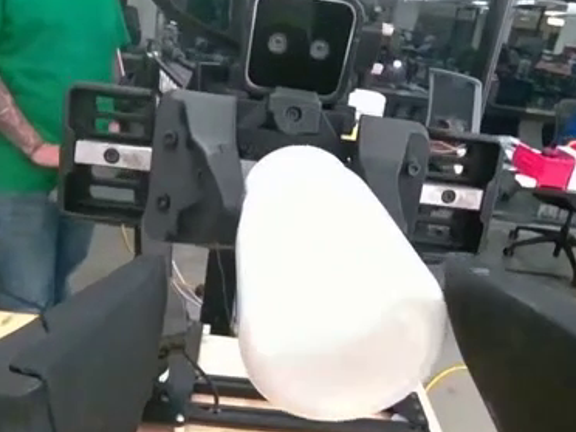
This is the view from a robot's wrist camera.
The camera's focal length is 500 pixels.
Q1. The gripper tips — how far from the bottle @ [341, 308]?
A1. Measured from the fingertips, the bottle @ [341, 308] is 19 millimeters away.

